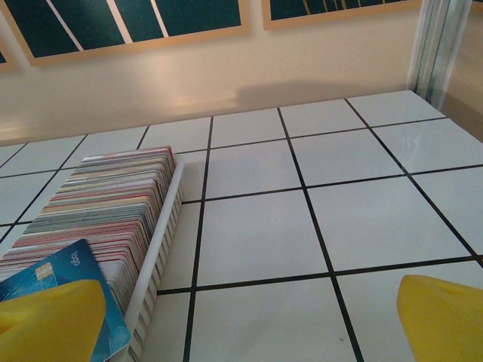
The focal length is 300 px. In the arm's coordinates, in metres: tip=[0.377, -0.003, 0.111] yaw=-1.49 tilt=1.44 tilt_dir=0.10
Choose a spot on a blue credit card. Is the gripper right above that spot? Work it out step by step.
Blue credit card: pixel (72, 264)
Going straight down, the gripper lands: below the picture
Error right in the picture ≈ -0.106 m
Error up in the picture ≈ 0.058 m
Picture right, in the arm's axes = (cos(yaw), sin(yaw)) = (cos(-1.49), sin(-1.49)) = (0.081, -0.997)
Picture up, in the arm's axes = (-sin(yaw), cos(yaw)) = (0.997, 0.081)
Move = error right × picture right + error up × picture up = -0.106 × (0.081, -0.997) + 0.058 × (0.997, 0.081) = (0.049, 0.110) m
Goal = tip + move = (0.377, -0.003) + (0.049, 0.110) = (0.426, 0.107) m
Length of the move = √(0.049² + 0.110²) = 0.120 m
Lined up (within 0.02 m)? 0.120 ≥ 0.02, so no
